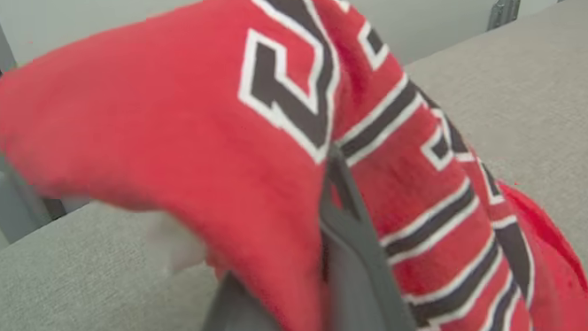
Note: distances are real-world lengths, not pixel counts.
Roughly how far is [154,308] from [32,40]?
38.6 cm

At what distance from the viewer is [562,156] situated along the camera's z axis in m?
0.33

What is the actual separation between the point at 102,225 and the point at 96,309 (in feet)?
0.27

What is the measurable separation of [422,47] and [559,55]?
18.91 inches

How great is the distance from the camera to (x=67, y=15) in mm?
496

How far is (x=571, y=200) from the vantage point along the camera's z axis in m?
0.29

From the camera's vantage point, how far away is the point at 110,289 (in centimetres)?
28.1

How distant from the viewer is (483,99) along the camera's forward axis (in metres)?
0.40

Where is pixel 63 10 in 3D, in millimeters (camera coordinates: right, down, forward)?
(-266, -179, 491)

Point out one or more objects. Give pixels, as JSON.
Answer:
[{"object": "red garment", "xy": [174, 127]}]

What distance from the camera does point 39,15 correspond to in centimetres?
48.0

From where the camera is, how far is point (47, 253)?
32.3 cm

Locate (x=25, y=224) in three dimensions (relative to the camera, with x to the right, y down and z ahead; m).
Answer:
(-0.365, 0.079, 0.602)

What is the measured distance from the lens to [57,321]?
0.885ft
